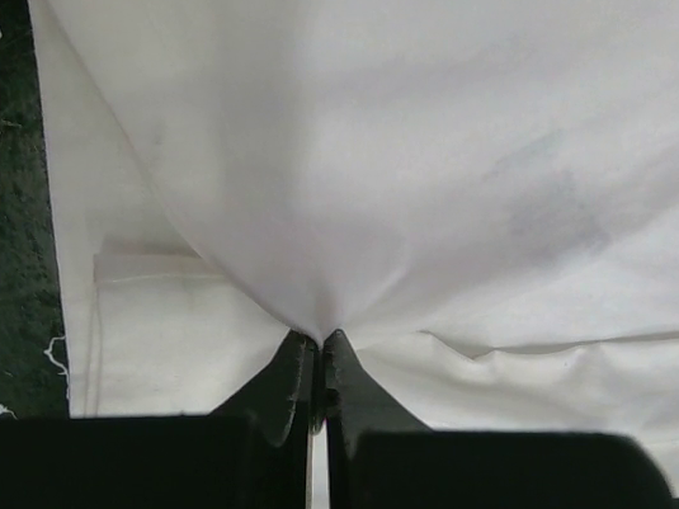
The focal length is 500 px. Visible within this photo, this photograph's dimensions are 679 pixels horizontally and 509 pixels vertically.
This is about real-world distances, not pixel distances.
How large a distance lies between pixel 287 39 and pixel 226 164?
39 millimetres

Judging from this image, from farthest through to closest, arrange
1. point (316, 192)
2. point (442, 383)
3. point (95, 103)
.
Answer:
point (442, 383) > point (316, 192) > point (95, 103)

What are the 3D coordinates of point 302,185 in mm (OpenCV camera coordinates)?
(-11, -21, 155)

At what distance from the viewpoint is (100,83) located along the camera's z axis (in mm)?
132

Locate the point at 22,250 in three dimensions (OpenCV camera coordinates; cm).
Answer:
(-9.7, -0.1, 14.7)

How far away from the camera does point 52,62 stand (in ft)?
0.422

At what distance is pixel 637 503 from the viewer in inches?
1.21

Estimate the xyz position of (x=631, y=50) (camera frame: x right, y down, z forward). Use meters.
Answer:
(0.093, -0.065, 0.161)

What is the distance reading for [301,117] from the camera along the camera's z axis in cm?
14.7

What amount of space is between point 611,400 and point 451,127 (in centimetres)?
15.3

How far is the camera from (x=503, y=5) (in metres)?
0.146

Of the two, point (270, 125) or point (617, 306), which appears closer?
point (270, 125)

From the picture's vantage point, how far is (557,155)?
17.3 centimetres

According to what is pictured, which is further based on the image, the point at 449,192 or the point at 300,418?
the point at 449,192

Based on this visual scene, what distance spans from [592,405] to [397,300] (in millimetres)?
115

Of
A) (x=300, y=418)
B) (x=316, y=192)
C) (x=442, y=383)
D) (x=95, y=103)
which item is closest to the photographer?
(x=300, y=418)

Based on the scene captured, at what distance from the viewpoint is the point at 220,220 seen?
0.505 ft

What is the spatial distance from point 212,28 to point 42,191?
6.8cm

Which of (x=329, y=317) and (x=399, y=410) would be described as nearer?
(x=399, y=410)

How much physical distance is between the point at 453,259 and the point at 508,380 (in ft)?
0.216

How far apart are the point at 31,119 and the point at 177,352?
8.4cm

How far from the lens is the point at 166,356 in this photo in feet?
0.556

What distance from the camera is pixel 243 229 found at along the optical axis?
0.514 feet
